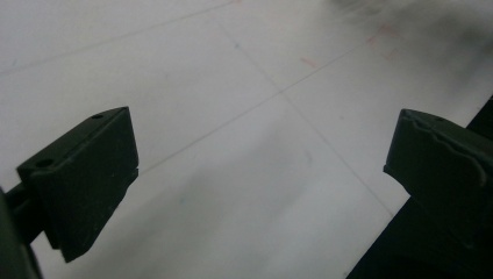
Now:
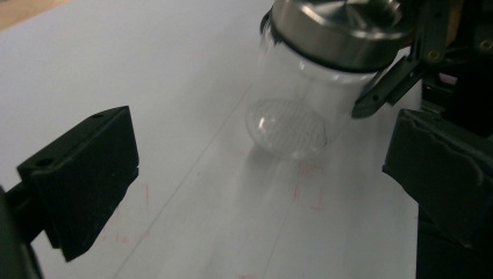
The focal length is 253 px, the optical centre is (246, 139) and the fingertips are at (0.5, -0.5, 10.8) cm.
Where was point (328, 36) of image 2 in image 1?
out of view
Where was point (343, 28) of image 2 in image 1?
out of view
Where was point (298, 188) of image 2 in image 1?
[374, 38]
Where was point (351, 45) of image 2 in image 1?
out of view
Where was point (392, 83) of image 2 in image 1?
out of view
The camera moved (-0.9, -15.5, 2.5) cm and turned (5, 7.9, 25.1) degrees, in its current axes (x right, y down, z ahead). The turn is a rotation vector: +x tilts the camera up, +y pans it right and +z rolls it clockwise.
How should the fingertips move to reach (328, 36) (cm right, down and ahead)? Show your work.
Same point in image 1: out of view, so can't triangulate
Depth by eye ≈ 12.9 cm
Right of the camera = (x - centre x) × depth / focal length = (328 - 246) × 12.9 / 253 = 4.2 cm
Down from the camera = (y - centre y) × depth / focal length = (36 - 139) × 12.9 / 253 = -5.3 cm
From the fingertips = (right, down, depth) - fingertips = (4.2, -5.3, 12.9) - (0.5, -0.5, 10.8) = (3.7, -4.8, 2.1) cm
Is that point where the fingertips would close? no
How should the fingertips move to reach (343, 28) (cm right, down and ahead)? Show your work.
Same point in image 1: out of view, so can't triangulate
Depth by eye ≈ 12.5 cm
Right of the camera = (x - centre x) × depth / focal length = (343 - 246) × 12.5 / 253 = 4.8 cm
Down from the camera = (y - centre y) × depth / focal length = (28 - 139) × 12.5 / 253 = -5.5 cm
From the fingertips = (right, down, depth) - fingertips = (4.8, -5.5, 12.5) - (0.5, -0.5, 10.8) = (4.3, -5.0, 1.7) cm
Is that point where the fingertips would close? no
